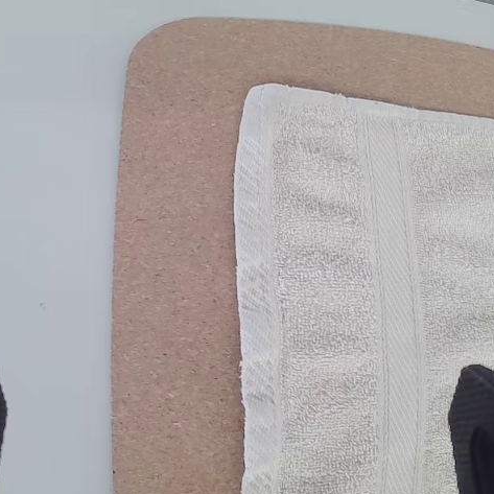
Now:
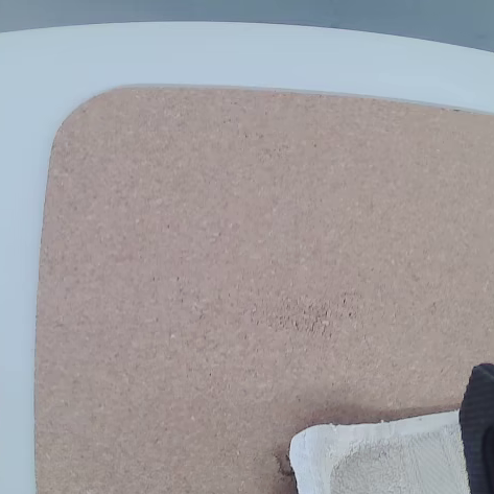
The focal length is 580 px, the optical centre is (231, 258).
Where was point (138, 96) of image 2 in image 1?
[205, 25]
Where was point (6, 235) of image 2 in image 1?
[83, 138]
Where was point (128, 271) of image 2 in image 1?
[208, 164]
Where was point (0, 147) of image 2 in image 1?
[74, 65]
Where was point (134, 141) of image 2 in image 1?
[205, 59]
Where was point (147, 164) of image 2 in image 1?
[219, 77]
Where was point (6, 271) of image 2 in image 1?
[83, 169]
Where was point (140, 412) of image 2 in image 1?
[224, 295]
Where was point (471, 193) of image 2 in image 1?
out of view
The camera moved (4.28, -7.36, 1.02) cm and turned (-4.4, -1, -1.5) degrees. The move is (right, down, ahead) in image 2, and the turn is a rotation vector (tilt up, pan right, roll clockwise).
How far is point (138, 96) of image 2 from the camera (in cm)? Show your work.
Match in image 1: (205, 25)
Lens distortion: too large to triangulate
Estimated depth ≈ 28.6 cm
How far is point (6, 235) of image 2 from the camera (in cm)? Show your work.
Match in image 1: (83, 138)
Lens distortion: too large to triangulate
Estimated depth ≈ 26.8 cm
